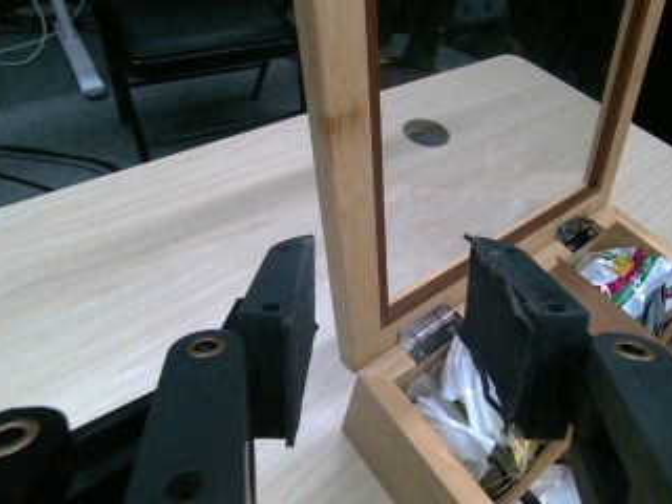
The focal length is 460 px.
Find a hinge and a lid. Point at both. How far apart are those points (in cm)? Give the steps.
Hinge: pixel (431, 330), depth ≈ 23.5 cm
Lid: pixel (473, 152), depth ≈ 21.6 cm
Difference in the image plane ≈ 8.9 cm
Depth difference = 23.5 - 21.6 = 1.9 cm
Total distance = sqrt(difference in the image plane^2 + depth difference^2) = sqrt(8.9^2 + 1.9^2) = 9.1 cm
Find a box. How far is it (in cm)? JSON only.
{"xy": [486, 108], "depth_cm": 20.7}
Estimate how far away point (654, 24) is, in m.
0.25
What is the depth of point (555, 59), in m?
0.23
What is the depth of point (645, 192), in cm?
45.6
